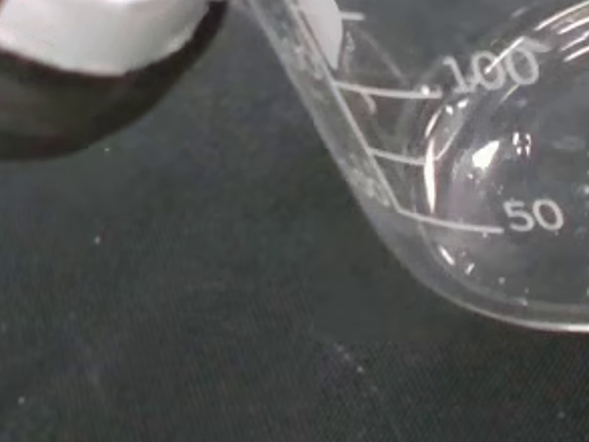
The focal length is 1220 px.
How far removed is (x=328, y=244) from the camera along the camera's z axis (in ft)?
0.588

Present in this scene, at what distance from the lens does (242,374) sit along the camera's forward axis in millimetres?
169

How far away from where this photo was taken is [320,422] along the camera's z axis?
0.160 metres

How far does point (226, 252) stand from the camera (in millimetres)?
184

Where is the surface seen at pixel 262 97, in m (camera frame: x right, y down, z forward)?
(-0.005, -0.021, 0.204)

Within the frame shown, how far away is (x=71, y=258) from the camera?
193 millimetres

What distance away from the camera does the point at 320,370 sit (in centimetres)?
16.5

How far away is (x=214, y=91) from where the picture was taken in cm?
20.8

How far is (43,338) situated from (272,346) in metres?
0.037

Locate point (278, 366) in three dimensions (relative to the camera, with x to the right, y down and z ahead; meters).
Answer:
(-0.002, 0.020, 0.168)

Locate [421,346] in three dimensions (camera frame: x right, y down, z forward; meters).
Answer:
(0.017, 0.017, 0.163)

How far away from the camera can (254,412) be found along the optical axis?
0.539 ft

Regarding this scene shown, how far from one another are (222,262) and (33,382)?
0.105 feet

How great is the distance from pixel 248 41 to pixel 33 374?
0.070 m

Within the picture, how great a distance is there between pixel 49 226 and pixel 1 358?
2.5 cm

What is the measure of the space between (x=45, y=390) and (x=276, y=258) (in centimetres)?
3.8

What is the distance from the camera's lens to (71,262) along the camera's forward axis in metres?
0.192
